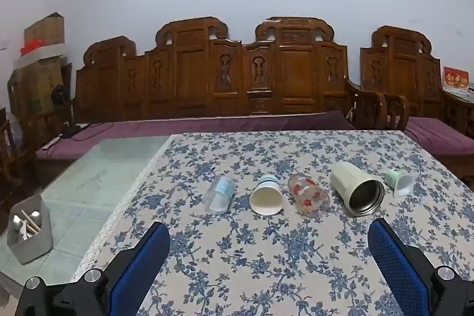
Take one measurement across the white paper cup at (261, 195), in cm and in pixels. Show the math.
Real size ≈ 6.7 cm
Edges: (250, 195), (282, 195)
Size in the image = 282 - 250 = 32 px
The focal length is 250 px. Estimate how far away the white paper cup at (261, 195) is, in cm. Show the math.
Distance = focal length × real size / size in the image = 250 × 6.7 / 32 = 52.3 cm
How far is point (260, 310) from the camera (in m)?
0.315
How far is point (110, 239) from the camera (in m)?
0.426
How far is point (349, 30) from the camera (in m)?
1.510
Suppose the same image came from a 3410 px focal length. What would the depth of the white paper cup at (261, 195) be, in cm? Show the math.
Distance = focal length × real size / size in the image = 3410 × 6.7 / 32 = 714.0 cm
